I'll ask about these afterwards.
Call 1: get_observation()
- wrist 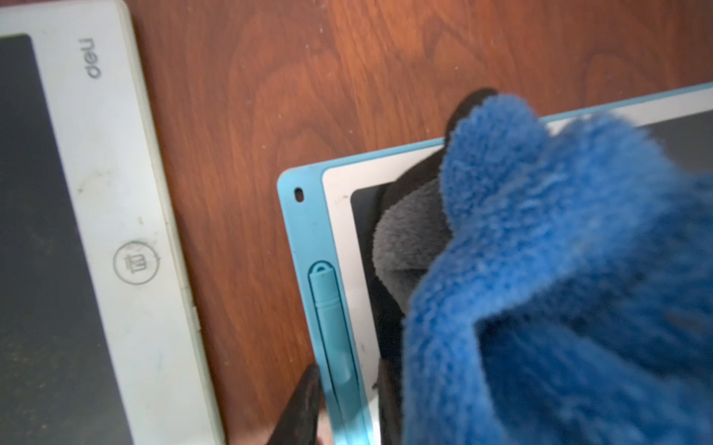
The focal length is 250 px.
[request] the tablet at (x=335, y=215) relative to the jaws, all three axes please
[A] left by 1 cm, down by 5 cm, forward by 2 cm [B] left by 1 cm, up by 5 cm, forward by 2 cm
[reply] B
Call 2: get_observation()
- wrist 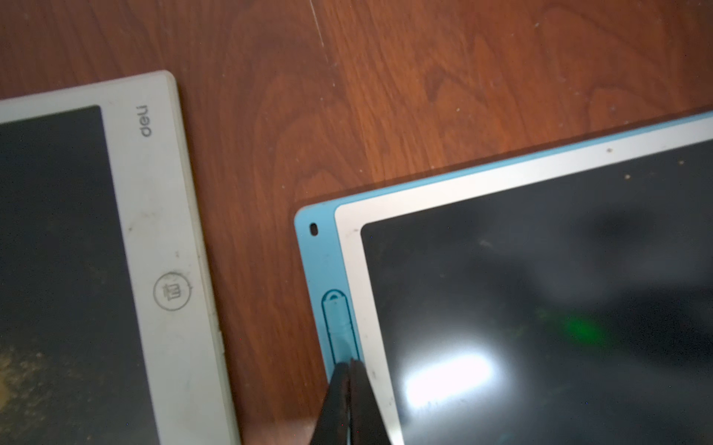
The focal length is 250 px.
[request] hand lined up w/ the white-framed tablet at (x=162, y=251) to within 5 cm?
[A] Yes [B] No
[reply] B
